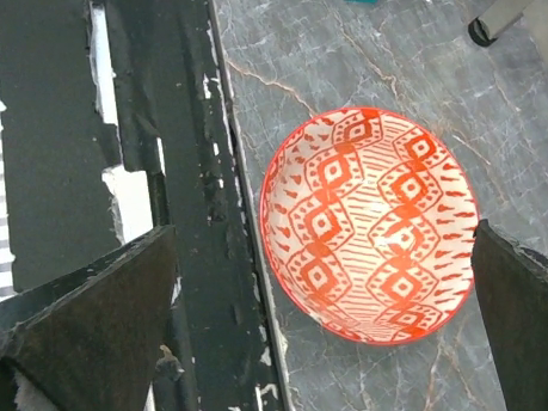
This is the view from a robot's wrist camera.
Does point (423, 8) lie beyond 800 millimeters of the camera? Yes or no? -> No
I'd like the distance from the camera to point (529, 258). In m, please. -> From the viewpoint of this photo, point (529, 258) is 0.107 meters away.
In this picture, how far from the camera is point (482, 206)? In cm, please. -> The distance between the lens and point (482, 206) is 33.1 centimeters.
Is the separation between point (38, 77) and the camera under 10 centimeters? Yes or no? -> No
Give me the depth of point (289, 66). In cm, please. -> Point (289, 66) sits 32.0 centimeters from the camera.
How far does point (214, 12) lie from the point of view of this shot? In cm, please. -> Point (214, 12) sits 31.7 centimeters from the camera.
